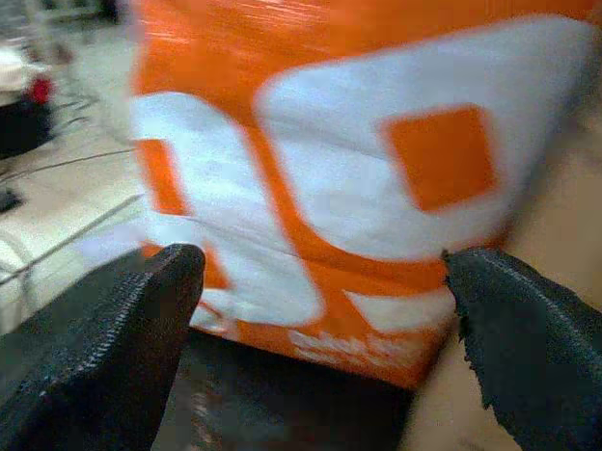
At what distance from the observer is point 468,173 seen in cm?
21.1

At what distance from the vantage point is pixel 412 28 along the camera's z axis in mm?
175

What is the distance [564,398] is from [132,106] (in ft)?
0.90

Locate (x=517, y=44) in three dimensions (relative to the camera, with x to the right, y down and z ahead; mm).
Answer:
(98, -82, 176)

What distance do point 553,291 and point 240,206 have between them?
0.20 meters

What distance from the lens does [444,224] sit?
0.23m

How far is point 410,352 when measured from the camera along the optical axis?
30.1 centimetres

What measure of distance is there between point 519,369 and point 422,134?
0.472 feet

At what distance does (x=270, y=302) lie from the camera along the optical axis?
29.6 centimetres

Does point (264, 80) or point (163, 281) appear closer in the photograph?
point (163, 281)

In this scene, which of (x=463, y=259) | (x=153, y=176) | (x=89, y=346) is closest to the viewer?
(x=89, y=346)

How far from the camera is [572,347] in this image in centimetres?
6.4

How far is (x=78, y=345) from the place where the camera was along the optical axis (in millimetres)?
62

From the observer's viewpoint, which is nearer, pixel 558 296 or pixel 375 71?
pixel 558 296

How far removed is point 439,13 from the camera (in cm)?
17.1

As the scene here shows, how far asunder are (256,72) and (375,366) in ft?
0.79

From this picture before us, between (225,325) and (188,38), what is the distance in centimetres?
22.4

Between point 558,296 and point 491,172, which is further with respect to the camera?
point 491,172

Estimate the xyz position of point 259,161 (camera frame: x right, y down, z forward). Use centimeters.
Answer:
(-2.5, -3.9, 23.5)

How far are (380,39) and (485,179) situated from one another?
0.10m

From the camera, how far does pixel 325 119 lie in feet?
0.66

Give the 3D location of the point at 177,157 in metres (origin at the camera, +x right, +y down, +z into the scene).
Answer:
(-0.082, -0.045, 0.258)

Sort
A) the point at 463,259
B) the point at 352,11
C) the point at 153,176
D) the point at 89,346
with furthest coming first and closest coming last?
the point at 153,176 → the point at 352,11 → the point at 463,259 → the point at 89,346
